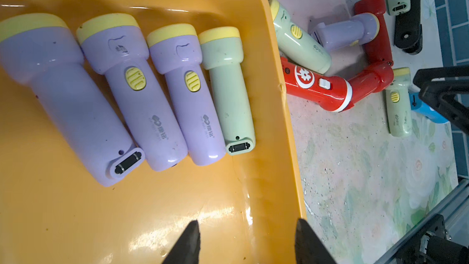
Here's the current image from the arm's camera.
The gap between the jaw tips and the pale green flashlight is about 13.3 cm.
